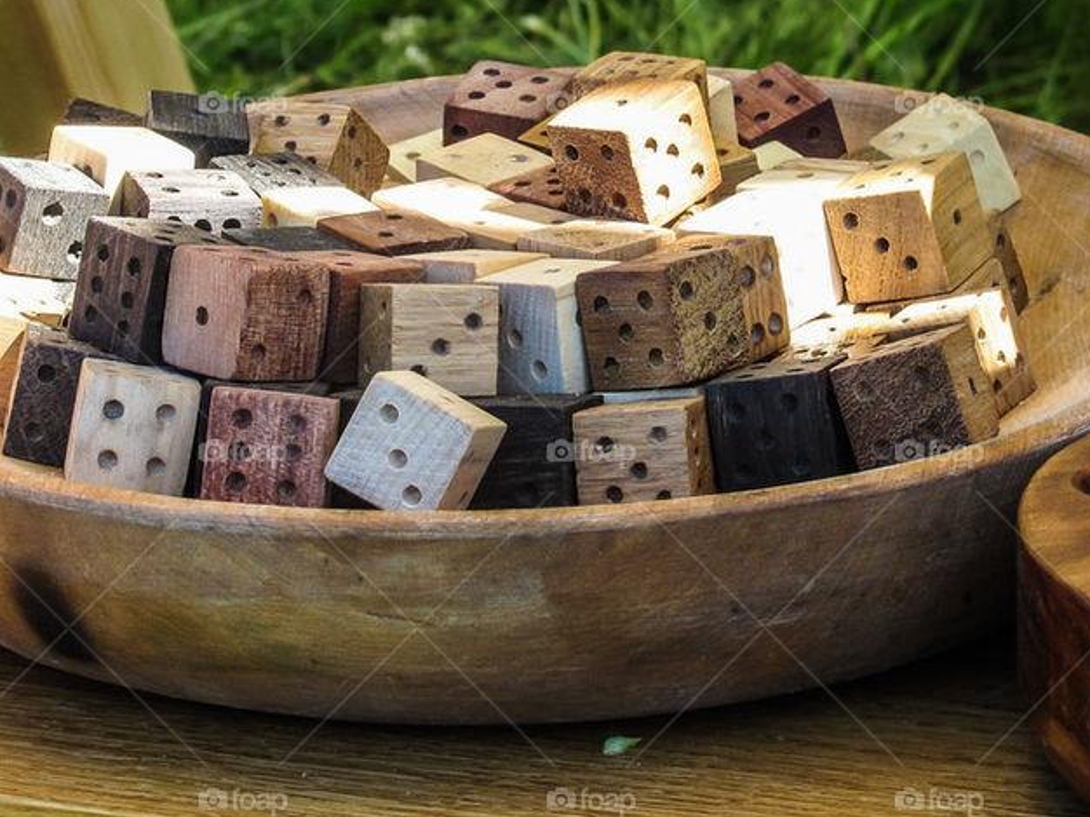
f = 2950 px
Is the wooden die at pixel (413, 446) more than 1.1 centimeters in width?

yes

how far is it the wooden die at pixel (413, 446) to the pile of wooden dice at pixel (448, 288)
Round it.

That's roughly 4 centimeters.

